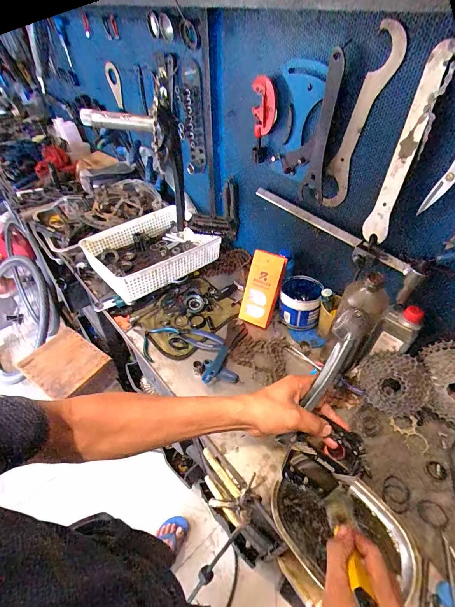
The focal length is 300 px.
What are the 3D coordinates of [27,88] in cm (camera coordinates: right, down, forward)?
(-87.7, -93.9, 130.0)

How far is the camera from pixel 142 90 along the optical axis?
3.447 ft

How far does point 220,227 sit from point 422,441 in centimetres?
56.5

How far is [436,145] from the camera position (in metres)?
0.405

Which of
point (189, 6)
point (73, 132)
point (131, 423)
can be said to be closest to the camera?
point (131, 423)

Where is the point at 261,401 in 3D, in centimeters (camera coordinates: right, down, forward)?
(4.6, 13.0, 39.4)

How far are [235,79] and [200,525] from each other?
1428 mm

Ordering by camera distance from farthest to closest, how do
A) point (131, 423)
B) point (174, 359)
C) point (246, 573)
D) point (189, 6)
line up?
1. point (246, 573)
2. point (174, 359)
3. point (189, 6)
4. point (131, 423)

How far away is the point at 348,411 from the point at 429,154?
1.544 ft

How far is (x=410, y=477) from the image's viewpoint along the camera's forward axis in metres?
0.523

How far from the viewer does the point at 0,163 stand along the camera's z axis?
1.390 metres

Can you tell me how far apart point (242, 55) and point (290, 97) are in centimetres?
13.3

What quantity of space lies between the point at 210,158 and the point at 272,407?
0.694 meters

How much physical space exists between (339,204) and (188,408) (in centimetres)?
47.3

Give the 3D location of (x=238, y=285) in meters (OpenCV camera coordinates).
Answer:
(0.032, -0.053, 0.849)

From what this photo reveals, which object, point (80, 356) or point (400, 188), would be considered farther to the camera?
point (80, 356)

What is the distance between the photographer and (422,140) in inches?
16.29

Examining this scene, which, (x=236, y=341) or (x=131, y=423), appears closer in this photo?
(x=131, y=423)

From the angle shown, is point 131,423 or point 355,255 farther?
point 355,255

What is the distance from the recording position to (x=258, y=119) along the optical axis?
1.920 feet

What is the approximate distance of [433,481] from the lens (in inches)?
20.52

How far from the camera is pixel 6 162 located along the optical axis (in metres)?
1.345

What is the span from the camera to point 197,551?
1094 millimetres
